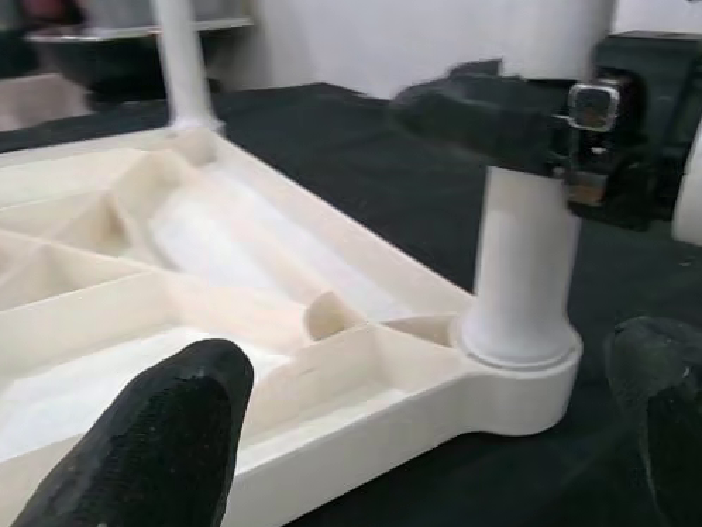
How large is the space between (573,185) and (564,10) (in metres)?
0.055

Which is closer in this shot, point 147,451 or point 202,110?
point 147,451

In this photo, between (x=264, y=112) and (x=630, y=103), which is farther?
(x=264, y=112)

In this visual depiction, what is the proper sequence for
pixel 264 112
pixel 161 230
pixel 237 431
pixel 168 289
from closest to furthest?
pixel 237 431 → pixel 168 289 → pixel 161 230 → pixel 264 112

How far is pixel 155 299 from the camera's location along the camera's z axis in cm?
34.2

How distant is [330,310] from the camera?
0.991ft

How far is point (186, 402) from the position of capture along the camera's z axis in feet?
0.255

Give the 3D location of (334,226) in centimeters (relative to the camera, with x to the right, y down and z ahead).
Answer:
(-1.1, -2.5, 40.0)

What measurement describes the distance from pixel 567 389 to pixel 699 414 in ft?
0.607

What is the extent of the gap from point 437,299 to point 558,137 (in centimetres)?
14.9

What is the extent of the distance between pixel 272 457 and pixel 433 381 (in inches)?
2.81

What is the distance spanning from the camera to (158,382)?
79 mm

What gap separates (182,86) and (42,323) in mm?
384

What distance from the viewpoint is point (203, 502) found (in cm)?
7.6

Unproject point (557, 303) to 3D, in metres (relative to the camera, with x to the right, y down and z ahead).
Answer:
(0.085, 0.017, 0.231)

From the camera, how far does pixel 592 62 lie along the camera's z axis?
6.68 inches

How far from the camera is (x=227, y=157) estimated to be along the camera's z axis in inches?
22.39

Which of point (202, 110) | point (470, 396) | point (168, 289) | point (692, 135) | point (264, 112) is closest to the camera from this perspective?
point (692, 135)

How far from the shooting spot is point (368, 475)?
23.3 centimetres

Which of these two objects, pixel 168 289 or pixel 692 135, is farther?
pixel 168 289

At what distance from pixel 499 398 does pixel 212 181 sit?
0.374 metres

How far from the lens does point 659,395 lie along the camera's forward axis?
7.9 centimetres

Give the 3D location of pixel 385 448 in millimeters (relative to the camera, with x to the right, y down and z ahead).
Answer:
(14, 77, 233)
